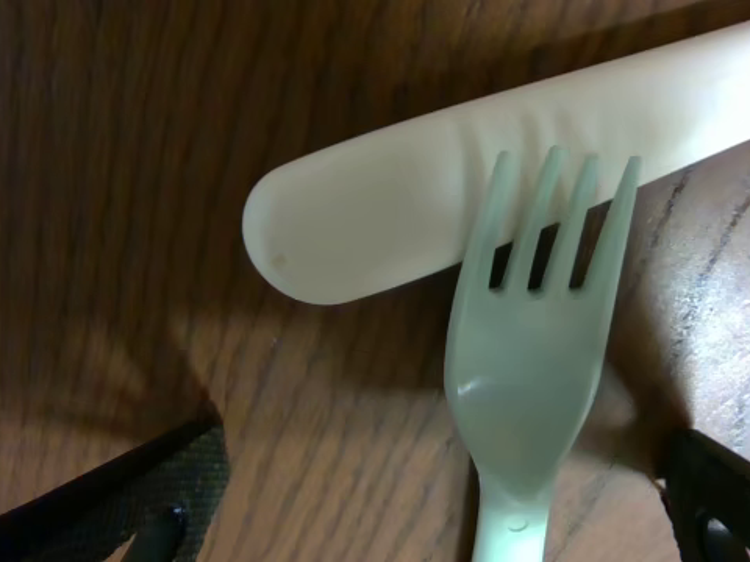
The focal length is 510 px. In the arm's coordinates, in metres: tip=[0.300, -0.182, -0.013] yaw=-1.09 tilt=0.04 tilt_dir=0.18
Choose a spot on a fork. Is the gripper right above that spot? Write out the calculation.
Fork: at (527, 334)
Going straight down, the gripper lands at: (439, 458)
Error right in the picture ≈ 0.013 m
Error up in the picture ≈ 0.030 m
Picture right, in the arm's axes = (cos(yaw), sin(yaw)) = (cos(-1.09), sin(-1.09)) = (0.462, -0.887)
Picture up, in the arm's axes = (-sin(yaw), cos(yaw)) = (0.887, 0.462)
Move = error right * picture right + error up * picture up = 0.013 * (0.462, -0.887) + 0.030 * (0.887, 0.462) = (0.033, 0.002) m
Target = tip + move = (0.300, -0.182) + (0.033, 0.002) = (0.333, -0.180) m
Distance to move = sqrt(0.033^2 + 0.002^2) = 0.033 m
Lined up (within 0.02 m)? 0.033 >= 0.02, so no
